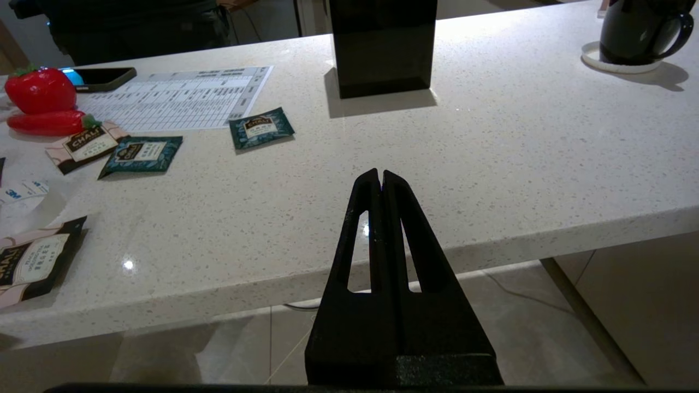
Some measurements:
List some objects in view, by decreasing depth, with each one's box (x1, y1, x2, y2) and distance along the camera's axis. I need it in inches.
- black smartphone: [61, 68, 137, 92], 25.4 in
- white coaster: [581, 41, 662, 74], 21.4 in
- red chili pepper: [5, 68, 76, 114], 20.5 in
- red chili pepper: [7, 110, 86, 136], 19.4 in
- black mug: [600, 0, 696, 66], 18.7 in
- black box: [328, 0, 437, 98], 18.6 in
- green tea packet: [229, 107, 294, 149], 18.0 in
- green tea packet: [98, 136, 183, 179], 17.1 in
- clear tape roll: [0, 181, 70, 238], 14.5 in

